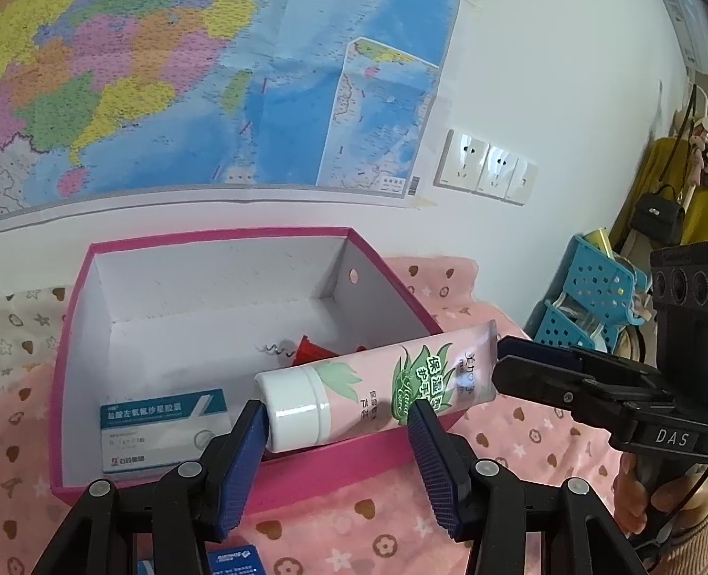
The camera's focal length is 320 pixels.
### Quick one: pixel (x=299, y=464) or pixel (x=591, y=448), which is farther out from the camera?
Pixel (x=591, y=448)

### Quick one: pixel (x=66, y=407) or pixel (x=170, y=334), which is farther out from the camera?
Pixel (x=170, y=334)

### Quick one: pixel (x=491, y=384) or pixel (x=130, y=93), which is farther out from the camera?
Pixel (x=130, y=93)

